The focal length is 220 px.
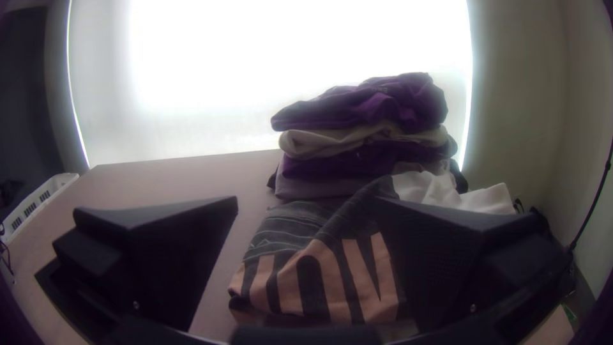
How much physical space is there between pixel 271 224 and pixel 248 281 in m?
0.074

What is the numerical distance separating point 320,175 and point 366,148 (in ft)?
0.264

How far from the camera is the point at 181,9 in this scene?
552 millimetres

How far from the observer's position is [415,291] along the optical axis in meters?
0.063

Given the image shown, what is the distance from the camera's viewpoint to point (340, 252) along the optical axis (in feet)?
0.527

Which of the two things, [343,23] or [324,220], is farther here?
[343,23]

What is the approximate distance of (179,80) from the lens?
0.640 m

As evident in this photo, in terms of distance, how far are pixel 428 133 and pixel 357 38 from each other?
1.388 feet

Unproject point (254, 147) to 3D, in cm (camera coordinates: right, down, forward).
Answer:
(-17.5, 0.2, 71.5)

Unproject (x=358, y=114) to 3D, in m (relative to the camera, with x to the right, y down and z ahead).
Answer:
(0.072, -0.044, 0.299)

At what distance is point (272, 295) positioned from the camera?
13.2 cm

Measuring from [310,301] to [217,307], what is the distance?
0.386 ft

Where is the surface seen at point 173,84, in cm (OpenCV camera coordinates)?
(-46.8, -21.9, 64.4)

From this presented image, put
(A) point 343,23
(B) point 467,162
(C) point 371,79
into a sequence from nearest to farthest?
(C) point 371,79, (A) point 343,23, (B) point 467,162

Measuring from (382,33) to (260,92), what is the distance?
0.421 metres

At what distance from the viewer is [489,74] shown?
566mm

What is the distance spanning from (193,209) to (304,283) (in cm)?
11.1

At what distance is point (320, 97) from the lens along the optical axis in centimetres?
36.0

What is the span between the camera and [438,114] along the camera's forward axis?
0.958 feet

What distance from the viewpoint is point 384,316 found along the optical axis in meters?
0.115

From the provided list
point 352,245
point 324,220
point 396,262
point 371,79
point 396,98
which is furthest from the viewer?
point 371,79

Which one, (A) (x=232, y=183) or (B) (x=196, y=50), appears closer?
(A) (x=232, y=183)

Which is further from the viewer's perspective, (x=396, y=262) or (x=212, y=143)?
(x=212, y=143)
